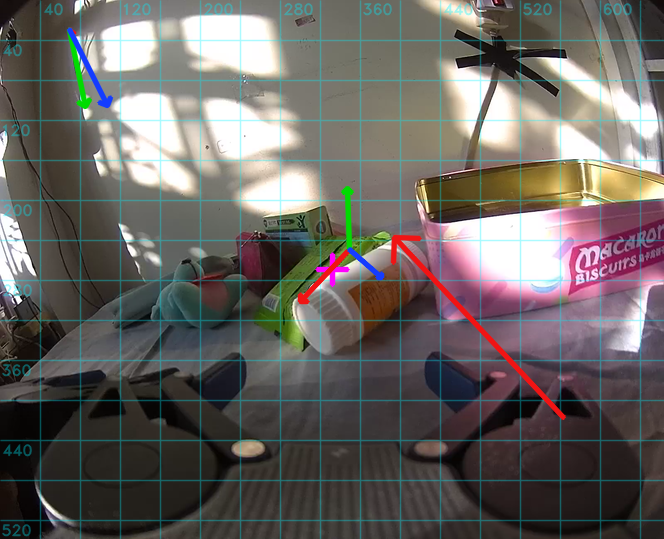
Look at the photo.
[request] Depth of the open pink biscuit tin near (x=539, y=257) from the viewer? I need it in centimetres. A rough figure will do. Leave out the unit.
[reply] 18
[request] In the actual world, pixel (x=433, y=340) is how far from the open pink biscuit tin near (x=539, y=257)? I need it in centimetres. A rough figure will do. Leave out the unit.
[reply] 9
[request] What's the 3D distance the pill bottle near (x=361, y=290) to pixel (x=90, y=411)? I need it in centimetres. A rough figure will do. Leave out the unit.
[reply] 17
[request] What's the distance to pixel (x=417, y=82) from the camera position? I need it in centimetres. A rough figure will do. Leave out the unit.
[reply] 41
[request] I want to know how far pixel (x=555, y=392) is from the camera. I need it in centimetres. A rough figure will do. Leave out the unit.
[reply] 7
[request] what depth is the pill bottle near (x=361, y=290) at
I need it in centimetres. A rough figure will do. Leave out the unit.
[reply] 21
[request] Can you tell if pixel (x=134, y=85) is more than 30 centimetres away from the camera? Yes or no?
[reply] yes
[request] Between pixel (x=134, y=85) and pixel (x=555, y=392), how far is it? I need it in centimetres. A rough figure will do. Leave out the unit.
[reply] 75
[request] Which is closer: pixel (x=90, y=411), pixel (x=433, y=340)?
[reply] pixel (x=90, y=411)
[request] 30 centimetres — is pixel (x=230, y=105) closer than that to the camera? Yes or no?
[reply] no
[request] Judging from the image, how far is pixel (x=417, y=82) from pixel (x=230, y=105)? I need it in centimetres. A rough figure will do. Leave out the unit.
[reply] 32
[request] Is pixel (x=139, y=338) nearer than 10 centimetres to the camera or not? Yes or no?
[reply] no
